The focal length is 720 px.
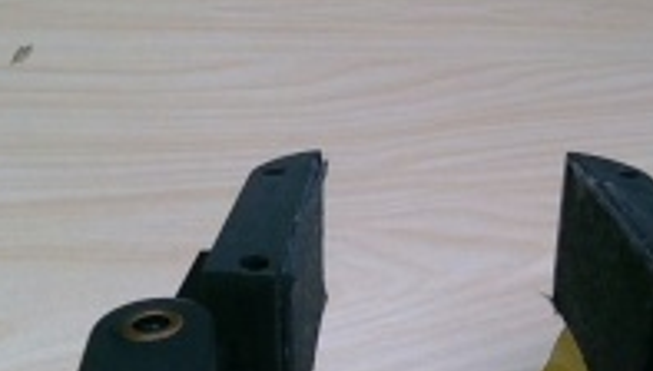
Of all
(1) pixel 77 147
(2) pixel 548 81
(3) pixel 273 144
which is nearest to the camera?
(1) pixel 77 147

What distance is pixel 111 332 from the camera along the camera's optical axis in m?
0.073

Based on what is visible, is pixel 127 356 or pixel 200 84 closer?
pixel 127 356

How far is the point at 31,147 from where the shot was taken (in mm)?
282

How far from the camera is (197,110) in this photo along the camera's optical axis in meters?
0.317

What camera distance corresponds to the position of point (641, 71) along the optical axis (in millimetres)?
436

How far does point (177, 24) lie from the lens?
1.194 ft

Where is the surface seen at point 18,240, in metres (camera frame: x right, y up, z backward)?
(-0.101, -0.018, -0.249)

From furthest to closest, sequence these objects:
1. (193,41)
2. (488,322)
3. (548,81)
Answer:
(548,81), (193,41), (488,322)

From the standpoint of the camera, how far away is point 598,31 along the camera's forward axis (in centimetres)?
46.5

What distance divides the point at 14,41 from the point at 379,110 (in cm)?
16.3

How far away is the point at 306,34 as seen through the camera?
38.3cm

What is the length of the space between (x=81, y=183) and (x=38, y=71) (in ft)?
0.233

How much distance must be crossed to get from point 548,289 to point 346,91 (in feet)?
0.454

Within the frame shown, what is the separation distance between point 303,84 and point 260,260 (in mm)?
274

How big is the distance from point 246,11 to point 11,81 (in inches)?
5.04

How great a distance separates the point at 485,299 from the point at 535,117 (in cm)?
13.8

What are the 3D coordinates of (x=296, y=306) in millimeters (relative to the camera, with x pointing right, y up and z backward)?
(-3, -14, -85)

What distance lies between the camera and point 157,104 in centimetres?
31.6

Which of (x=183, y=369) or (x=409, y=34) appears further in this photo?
(x=409, y=34)

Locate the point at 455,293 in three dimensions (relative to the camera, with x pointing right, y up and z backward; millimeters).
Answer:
(49, -41, -268)

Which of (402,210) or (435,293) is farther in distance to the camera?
(402,210)

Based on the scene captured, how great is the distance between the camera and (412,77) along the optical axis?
1.225 feet
